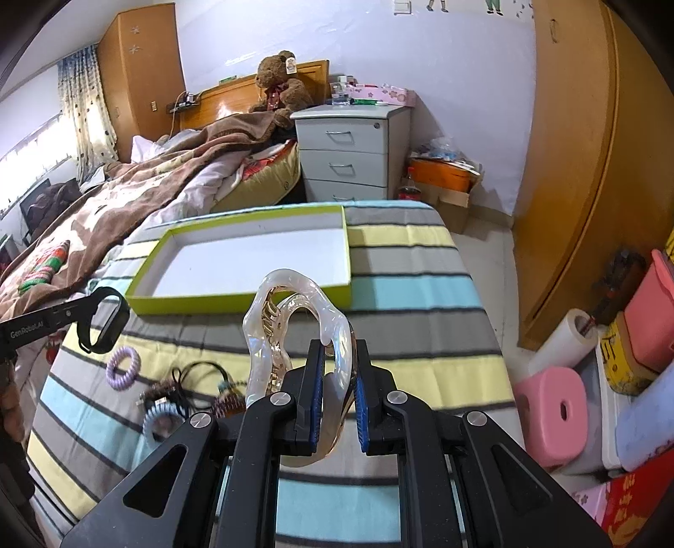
Question: which one is more distant the surface at 447,257 or the surface at 332,228
Answer: The surface at 332,228

Question: What's the as-the-crow-flies distance from the surface at 213,387 to the surface at 332,228, in millimetres?
Answer: Roughly 251 mm

Question: camera to the surface at 122,215 distance pls
I need it in millimetres.
Answer: Roughly 609 mm

Question: Let me know the depth of the surface at 213,387. I need it in millimetres.
Answer: Roughly 198 mm

Question: Is the gap between the camera and the surface at 443,323 smaller than 100 mm? Yes or no?
Answer: No

Question: Tell me the distance between the camera and the surface at 196,188. I need it in millimetres.
Answer: Roughly 681 mm

Question: Give me the range from the camera to the surface at 217,396. I need it in millimetres.
Answer: Roughly 192 mm

Question: Next, the distance between the surface at 196,188 and the surface at 443,323. I need it in millimetres.
Answer: Roughly 770 mm

